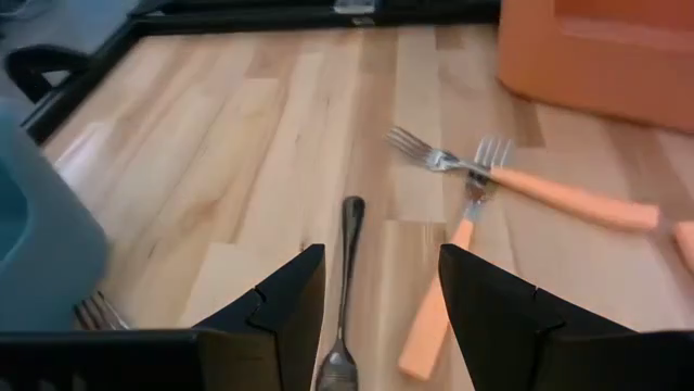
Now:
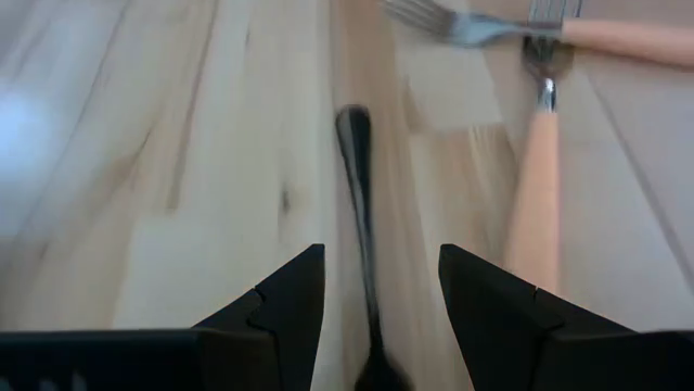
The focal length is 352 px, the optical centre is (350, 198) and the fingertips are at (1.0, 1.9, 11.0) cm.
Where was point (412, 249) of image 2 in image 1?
[373, 296]
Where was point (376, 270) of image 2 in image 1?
[349, 304]
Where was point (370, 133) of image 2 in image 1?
[363, 216]
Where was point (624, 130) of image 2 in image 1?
[513, 241]
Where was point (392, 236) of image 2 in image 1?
[362, 284]
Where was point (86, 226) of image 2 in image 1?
[178, 242]
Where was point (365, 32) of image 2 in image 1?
[373, 150]
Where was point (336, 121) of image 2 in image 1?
[343, 204]
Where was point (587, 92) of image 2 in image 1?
[499, 214]
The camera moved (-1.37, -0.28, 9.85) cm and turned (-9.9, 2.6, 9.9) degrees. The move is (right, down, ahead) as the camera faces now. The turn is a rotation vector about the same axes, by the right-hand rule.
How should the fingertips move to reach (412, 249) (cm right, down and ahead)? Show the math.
In image 1: (373, 296)
Lens distortion: small
Corrected for the turn = (373, 296) rotated by (9.9, -2.6, -9.9) degrees = (367, 229)
Shift in x = 367 − 412 = -45 px
Pixels from centre = 367 − 350 = 17 px
Depth = (focal length × move right − pixels from centre × move ahead) / shift = (352 × (-1.37) − 17 × 9.85) / (-45) = (-482.24 − 167.45) / (-45) = -649.69 / (-45) = 14.4 cm
Right of the camera = (x − centre x) × depth / focal length = (412 − 350) × 14.4 / 352 = 2.5 cm
Down from the camera = (y − centre y) × depth / focal length = (249 − 198) × 14.4 / 352 = 2.1 cm
From the fingertips = (right, down, depth) − fingertips = (2.5, 2.1, 14.4) − (1.0, 1.9, 11.0) = (1.5, 0.2, 3.4) cm
Is that point where the fingertips would close? no
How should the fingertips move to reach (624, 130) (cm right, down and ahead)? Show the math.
In image 1: (513, 241)
Lens distortion: small
Corrected for the turn = (513, 241) rotated by (9.9, -2.6, -9.9) degrees = (494, 153)
Shift in x = 494 − 624 = -130 px
Pixels from centre = 494 − 350 = 144 px
Depth = (focal length × move right − pixels from centre × move ahead) / shift = (352 × (-1.37) − 144 × 9.85) / (-130) = (-482.24 − 1418.4) / (-130) = -1900.64 / (-130) = 14.6 cm
Right of the camera ≈ 11.5 cm
Down from the camera ≈ -2.9 cm
From the fingertips = (right, down, depth) − fingertips = (11.5, -2.9, 14.6) − (1.0, 1.9, 11.0) = (10.5, -4.8, 3.6) cm
Is that point where the fingertips would close? no
